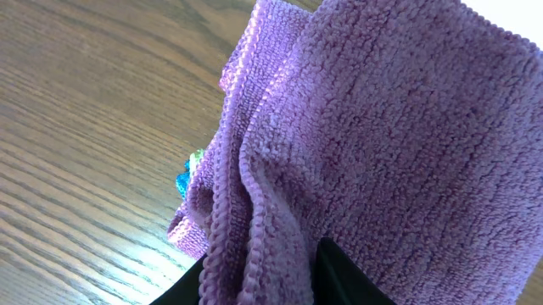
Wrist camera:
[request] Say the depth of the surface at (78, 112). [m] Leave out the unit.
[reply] 0.224
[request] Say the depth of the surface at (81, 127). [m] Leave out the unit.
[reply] 0.223
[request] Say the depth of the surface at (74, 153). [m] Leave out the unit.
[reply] 0.220
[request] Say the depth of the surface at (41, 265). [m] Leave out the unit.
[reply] 0.210
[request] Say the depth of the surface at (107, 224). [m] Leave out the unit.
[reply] 0.216
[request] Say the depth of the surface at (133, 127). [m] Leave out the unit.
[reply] 0.225
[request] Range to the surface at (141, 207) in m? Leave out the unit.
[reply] 0.219
